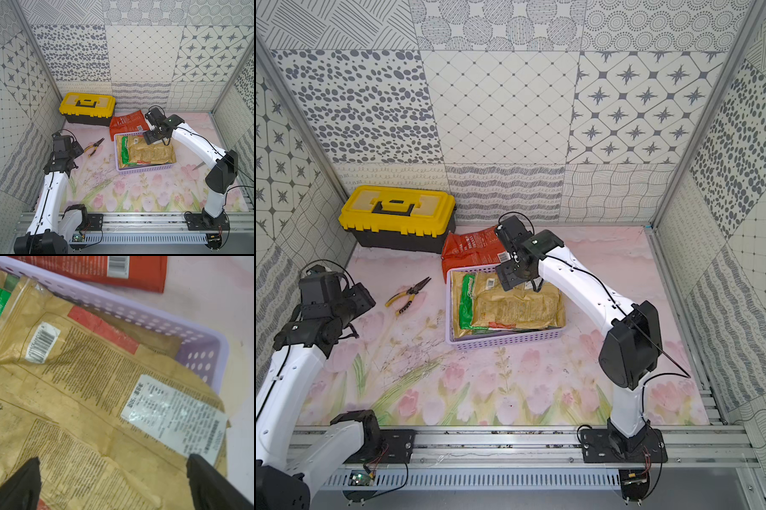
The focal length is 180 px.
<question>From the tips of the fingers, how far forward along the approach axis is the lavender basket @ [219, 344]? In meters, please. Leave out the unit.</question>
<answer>0.135</answer>
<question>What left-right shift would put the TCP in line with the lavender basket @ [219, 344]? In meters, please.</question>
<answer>0.123 right</answer>
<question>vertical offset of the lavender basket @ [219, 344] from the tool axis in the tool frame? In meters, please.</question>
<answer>0.015 up</answer>
